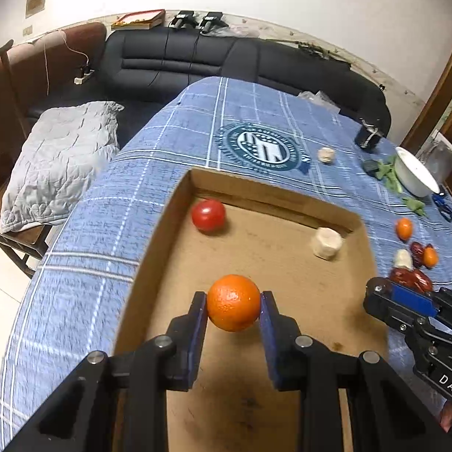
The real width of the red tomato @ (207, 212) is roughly 30 mm.
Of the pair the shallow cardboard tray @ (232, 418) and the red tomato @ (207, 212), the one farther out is the red tomato.
